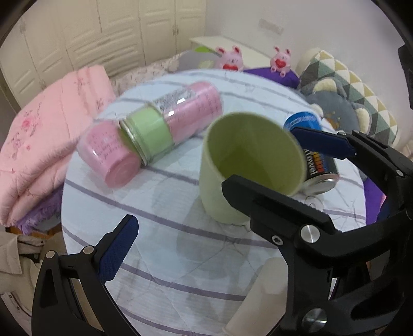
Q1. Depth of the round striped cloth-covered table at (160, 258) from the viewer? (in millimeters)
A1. 149 millimeters.

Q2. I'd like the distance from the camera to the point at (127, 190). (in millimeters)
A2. 184 millimeters.

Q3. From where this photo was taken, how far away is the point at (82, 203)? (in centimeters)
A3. 16.9 centimeters.

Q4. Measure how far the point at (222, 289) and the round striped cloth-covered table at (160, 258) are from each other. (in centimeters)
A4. 7.6 centimeters.

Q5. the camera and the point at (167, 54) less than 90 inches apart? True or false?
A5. True.

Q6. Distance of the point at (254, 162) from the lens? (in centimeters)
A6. 14.9 centimeters.

